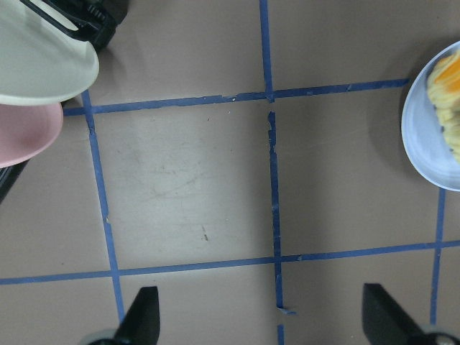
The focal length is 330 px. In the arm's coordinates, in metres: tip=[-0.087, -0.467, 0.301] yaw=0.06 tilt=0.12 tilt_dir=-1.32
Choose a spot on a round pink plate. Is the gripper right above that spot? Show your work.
Round pink plate: at (29, 129)
Going straight down, the gripper lands at: (235, 165)
Gap right in the image ≈ -0.231 m
Gap up in the image ≈ 0.060 m
Image right, in the arm's axes = (cos(yaw), sin(yaw)) = (cos(0.06), sin(0.06)) = (0.998, 0.060)
Image up, in the arm's axes = (-sin(yaw), cos(yaw)) = (-0.060, 0.998)
Move = gap right × image right + gap up × image up = -0.231 × (0.998, 0.060) + 0.060 × (-0.060, 0.998) = (-0.234, 0.046) m
Goal = tip + move = (-0.087, -0.467) + (-0.234, 0.046) = (-0.321, -0.421) m
Distance to move = √((-0.234)² + 0.046²) = 0.238 m
Lined up (within 0.02 m)? 0.238 ≥ 0.02, so no
